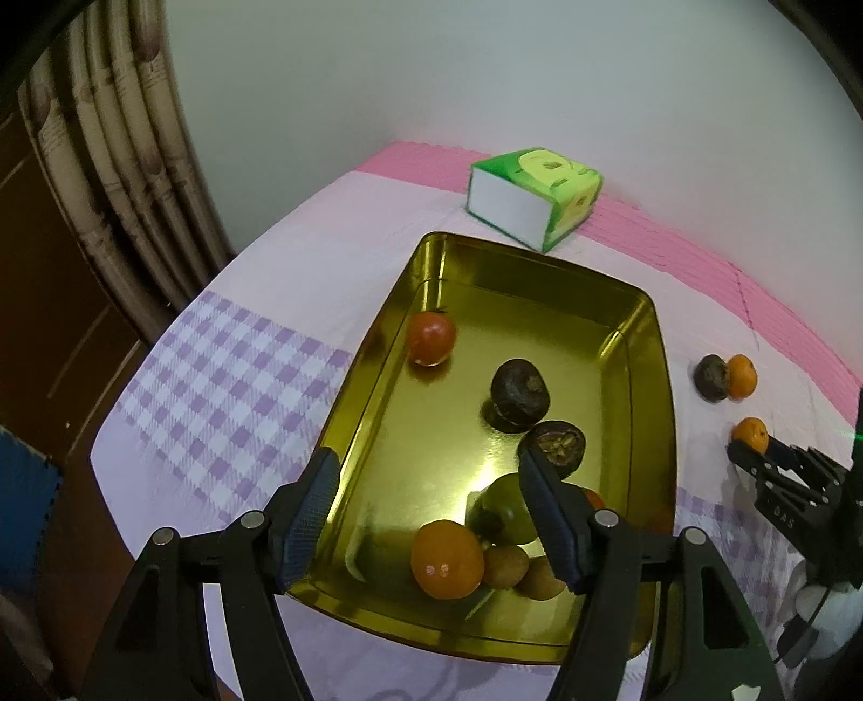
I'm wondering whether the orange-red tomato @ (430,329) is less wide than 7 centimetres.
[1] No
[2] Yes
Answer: 2
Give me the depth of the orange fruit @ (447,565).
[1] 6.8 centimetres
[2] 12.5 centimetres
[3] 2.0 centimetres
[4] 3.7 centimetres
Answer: 2
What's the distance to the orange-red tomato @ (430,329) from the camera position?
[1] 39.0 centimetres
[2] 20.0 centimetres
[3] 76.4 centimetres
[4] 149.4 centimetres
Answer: 2
